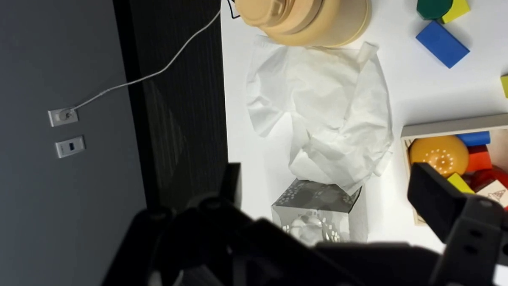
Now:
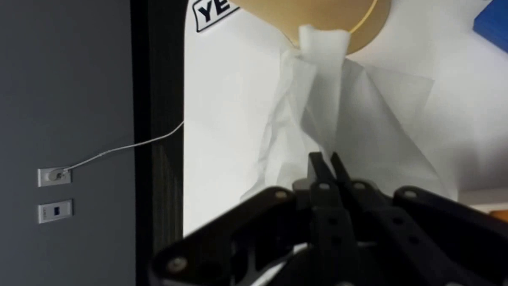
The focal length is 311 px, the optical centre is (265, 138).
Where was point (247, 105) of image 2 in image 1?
[274, 75]
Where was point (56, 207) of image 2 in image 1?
[71, 143]
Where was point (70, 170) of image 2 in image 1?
[75, 110]
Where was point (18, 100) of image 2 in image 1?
[15, 47]
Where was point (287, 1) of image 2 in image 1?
[321, 44]
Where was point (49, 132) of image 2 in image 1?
[50, 76]
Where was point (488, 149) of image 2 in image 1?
[416, 105]
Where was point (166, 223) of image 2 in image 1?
[166, 150]
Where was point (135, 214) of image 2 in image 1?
[137, 144]
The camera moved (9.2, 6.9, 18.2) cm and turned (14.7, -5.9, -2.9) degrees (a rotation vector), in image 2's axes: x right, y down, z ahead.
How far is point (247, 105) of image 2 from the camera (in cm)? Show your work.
In image 1: (274, 75)
Lens distortion: small
Corrected for the turn = (274, 75) rotated by (-14.7, 5.9, 2.9) degrees = (307, 157)
Parallax in x = 307 - 247 = 60 px
Pixels from centre = 307 - 265 = 42 px
Depth = (focal length * move right - pixels from centre * move ahead) / parallax = (311 * 9.2 - 42 * 18.2) / 60 = (2861.2 - 764.4) / 60 = 2096.8 / 60 = 34.9 cm
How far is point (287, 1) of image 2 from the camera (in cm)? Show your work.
In image 1: (321, 44)
Lens distortion: small
Corrected for the turn = (321, 44) rotated by (-14.7, 5.9, 2.9) degrees = (355, 129)
Parallax in y = 129 - 1 = 128 px
Pixels from centre = 129 - 138 = -9 px
Depth = (focal length * move down - pixels from centre * move ahead) / parallax = (311 * 6.9 - (-9) * 18.2) / 128 = (2145.9 - (-163.8)) / 128 = 2309.7 / 128 = 18.0 cm
